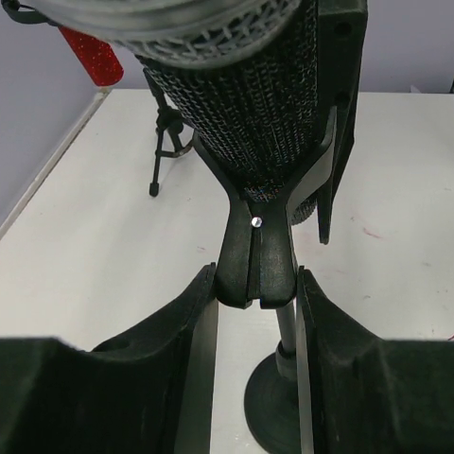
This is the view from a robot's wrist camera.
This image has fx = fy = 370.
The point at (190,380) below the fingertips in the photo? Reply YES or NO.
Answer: YES
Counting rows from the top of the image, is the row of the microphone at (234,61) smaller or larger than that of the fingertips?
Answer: smaller
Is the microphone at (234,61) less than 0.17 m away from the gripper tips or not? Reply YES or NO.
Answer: YES
